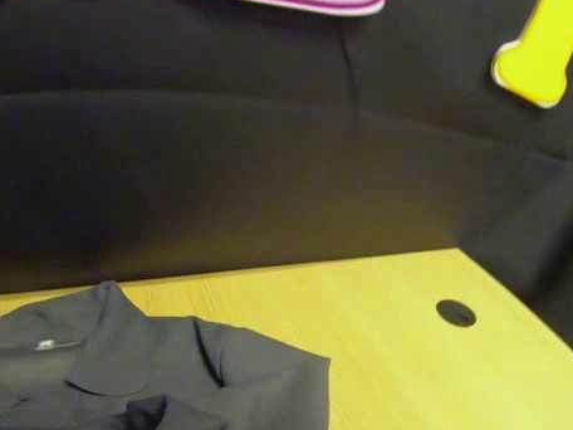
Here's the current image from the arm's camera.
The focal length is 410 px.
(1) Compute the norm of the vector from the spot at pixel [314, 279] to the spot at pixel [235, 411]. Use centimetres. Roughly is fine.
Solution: 22 centimetres.
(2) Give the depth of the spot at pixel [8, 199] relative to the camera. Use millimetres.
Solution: 262 millimetres.
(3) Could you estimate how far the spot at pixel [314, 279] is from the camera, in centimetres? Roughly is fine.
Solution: 45 centimetres.
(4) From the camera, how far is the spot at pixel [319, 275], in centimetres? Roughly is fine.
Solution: 46 centimetres.
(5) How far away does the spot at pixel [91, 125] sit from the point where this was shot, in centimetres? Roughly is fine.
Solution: 25 centimetres.
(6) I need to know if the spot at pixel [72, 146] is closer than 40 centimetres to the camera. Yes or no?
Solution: Yes.
